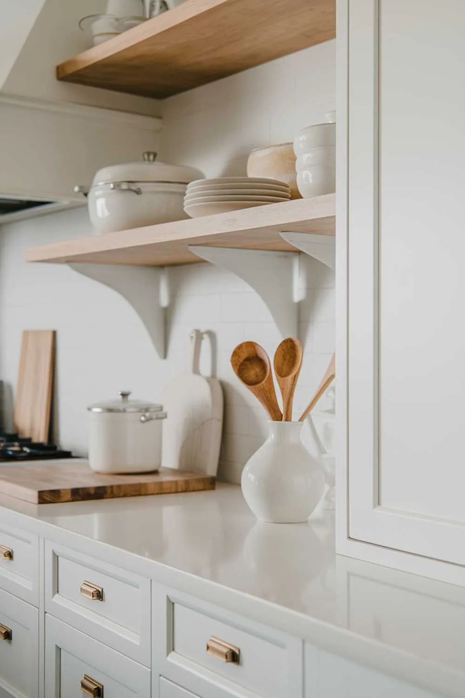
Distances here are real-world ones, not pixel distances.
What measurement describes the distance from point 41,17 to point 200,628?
5.92 feet

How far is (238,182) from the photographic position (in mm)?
1806

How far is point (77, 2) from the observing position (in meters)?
2.50

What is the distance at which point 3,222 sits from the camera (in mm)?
3494

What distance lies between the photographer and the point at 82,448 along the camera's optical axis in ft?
9.86

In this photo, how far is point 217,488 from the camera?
2.23 m

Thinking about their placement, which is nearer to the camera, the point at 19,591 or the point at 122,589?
the point at 122,589

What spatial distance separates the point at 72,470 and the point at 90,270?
0.58m

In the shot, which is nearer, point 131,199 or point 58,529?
point 58,529

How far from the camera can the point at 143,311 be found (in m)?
2.57

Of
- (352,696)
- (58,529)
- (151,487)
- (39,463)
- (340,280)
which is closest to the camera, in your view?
(352,696)

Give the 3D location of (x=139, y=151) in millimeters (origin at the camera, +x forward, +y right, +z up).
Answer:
(2623, -285, 604)

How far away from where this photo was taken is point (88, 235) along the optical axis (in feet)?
9.57

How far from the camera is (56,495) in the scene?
200 centimetres

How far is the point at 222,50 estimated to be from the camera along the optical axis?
7.15 ft

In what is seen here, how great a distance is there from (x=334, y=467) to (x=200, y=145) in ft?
3.60

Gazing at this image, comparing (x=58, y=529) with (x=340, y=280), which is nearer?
(x=340, y=280)

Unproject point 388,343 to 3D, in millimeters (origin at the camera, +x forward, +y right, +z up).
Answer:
(1360, 248, 8)

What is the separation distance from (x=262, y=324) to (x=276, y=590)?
3.44ft

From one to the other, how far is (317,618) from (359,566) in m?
0.27

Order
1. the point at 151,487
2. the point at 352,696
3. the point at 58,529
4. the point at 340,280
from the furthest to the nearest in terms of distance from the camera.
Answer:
the point at 151,487, the point at 58,529, the point at 340,280, the point at 352,696

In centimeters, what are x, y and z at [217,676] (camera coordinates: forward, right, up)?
(133, -2, -51)

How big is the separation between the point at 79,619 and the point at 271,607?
61cm
